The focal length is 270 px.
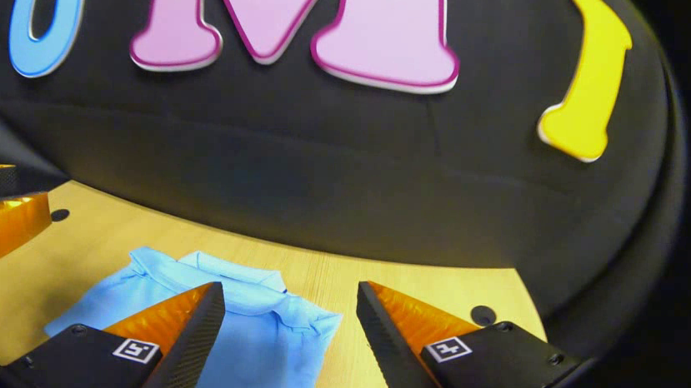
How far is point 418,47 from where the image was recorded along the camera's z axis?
0.215 meters

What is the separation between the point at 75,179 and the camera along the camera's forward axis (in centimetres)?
38.3

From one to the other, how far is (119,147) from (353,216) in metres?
0.375

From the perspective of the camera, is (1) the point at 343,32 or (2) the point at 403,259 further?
(2) the point at 403,259

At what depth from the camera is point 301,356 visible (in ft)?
0.876

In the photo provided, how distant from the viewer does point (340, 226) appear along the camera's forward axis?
0.389 metres

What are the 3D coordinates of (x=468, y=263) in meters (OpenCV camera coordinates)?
(0.237, 0.150, 0.453)

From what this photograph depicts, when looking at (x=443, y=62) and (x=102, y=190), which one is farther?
(x=102, y=190)

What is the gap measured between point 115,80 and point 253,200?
0.274 m

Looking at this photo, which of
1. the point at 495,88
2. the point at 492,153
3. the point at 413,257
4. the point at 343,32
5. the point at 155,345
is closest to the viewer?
the point at 155,345

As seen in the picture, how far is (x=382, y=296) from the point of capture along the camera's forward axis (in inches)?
5.23

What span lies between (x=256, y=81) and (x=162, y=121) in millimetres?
143

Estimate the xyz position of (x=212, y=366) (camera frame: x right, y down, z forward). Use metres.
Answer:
(-0.134, 0.234, 0.216)

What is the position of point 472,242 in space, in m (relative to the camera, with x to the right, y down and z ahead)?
(0.213, 0.094, 0.402)

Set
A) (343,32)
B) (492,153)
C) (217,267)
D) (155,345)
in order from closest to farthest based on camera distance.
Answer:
(155,345) < (343,32) < (492,153) < (217,267)

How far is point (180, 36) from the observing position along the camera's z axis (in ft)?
0.613

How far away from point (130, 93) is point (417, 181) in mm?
382

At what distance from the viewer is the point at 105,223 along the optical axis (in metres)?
0.342

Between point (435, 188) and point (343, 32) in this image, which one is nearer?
point (343, 32)

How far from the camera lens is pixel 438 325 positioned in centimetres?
10.1

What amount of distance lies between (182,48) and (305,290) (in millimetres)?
396

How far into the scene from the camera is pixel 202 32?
18.9 cm

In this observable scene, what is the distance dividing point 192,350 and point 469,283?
480 mm
